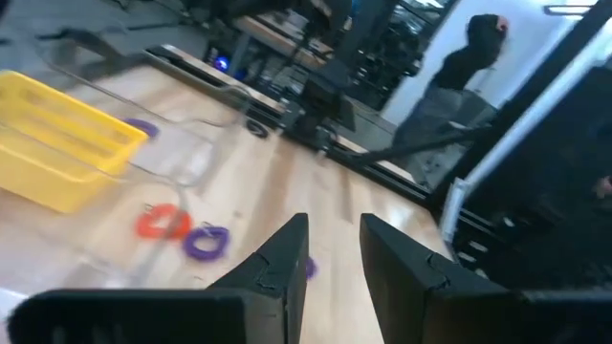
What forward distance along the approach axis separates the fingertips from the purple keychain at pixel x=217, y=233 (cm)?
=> ~22.0 centimetres
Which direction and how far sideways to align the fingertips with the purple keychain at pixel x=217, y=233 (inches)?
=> 4.6 inches left
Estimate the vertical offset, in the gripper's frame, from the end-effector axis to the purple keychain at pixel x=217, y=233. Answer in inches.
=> 5.2 inches down
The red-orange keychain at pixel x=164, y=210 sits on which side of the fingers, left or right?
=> Left
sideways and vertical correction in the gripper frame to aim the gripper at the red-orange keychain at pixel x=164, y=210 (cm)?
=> 17.4 centimetres left, then 10.3 centimetres down
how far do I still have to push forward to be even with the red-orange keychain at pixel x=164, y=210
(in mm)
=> ~219 millimetres
